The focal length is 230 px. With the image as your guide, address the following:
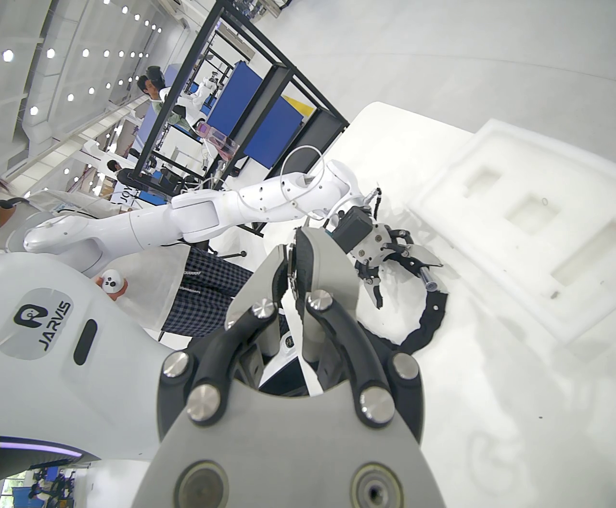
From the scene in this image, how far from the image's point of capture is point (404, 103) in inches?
54.71

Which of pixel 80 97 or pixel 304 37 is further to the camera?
pixel 80 97

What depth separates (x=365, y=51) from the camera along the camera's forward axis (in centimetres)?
192.9

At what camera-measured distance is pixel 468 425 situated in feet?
0.964

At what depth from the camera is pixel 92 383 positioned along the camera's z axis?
30.2cm

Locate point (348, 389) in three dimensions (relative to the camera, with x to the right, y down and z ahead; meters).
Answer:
(0.014, 0.040, 0.062)

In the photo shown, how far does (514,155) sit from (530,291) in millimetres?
211

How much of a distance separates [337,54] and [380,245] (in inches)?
109.35

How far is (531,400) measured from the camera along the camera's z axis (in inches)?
10.05

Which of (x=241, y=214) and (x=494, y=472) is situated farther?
(x=241, y=214)

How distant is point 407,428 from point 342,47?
3097mm

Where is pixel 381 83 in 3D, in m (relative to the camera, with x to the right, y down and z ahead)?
(0.612, -1.180, 1.613)

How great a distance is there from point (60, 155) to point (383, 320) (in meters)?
6.696

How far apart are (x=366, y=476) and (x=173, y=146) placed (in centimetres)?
491.7

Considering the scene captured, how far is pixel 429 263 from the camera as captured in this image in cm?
35.7

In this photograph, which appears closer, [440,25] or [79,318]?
[79,318]

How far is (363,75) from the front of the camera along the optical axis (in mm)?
1826

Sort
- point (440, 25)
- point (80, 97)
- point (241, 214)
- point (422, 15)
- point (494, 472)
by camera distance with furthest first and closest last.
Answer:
point (80, 97) → point (422, 15) → point (440, 25) → point (241, 214) → point (494, 472)

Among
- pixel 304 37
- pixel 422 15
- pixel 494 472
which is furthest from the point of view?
pixel 304 37

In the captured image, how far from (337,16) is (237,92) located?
225.9cm

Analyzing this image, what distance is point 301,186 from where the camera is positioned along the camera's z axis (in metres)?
0.429

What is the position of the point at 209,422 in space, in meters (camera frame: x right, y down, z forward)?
(-0.021, 0.042, 0.054)

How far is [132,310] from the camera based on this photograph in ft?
2.593
